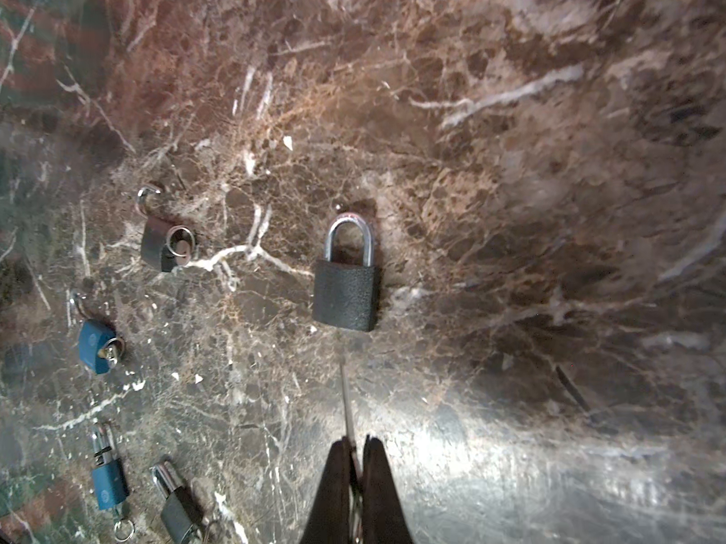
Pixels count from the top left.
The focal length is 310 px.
Which is nearer in depth, pixel (253, 52) or pixel (421, 258)?
Answer: The closer one is pixel (421, 258).
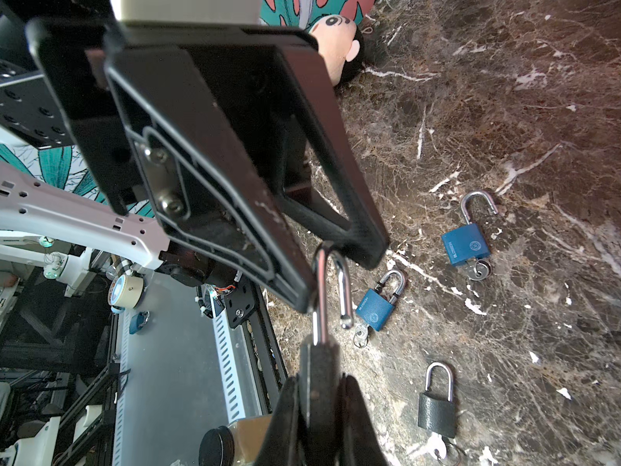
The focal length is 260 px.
Which is nearer in depth, pixel (156, 134) or pixel (562, 167)?
Answer: The closer one is pixel (156, 134).
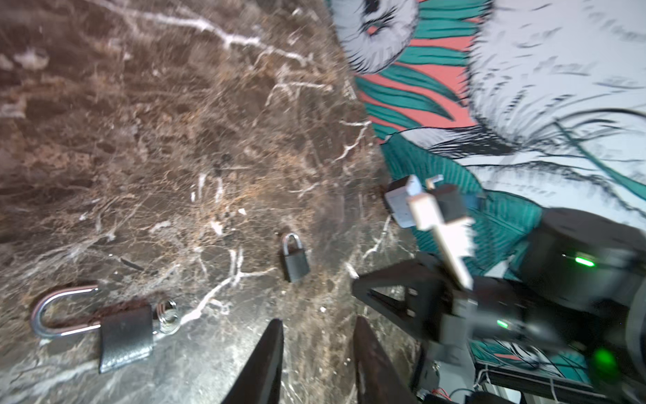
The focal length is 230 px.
Which is nearer in depth, pixel (233, 284) or pixel (583, 189)?
Answer: The closer one is pixel (233, 284).
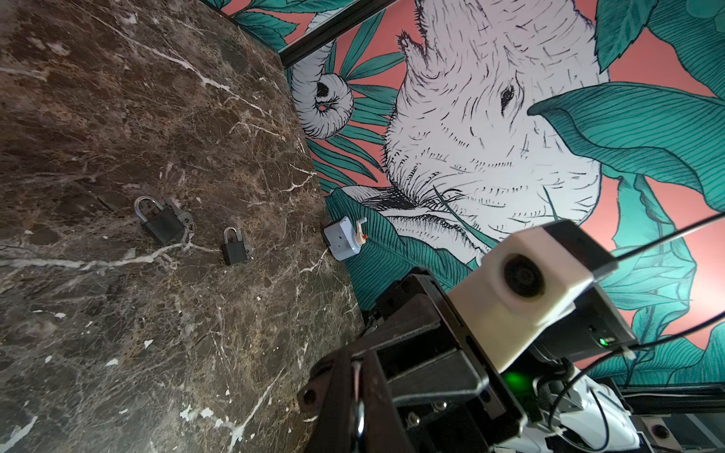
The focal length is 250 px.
Which is nearer in depth, pixel (142, 19) or pixel (426, 62)?
Answer: The closer one is pixel (142, 19).
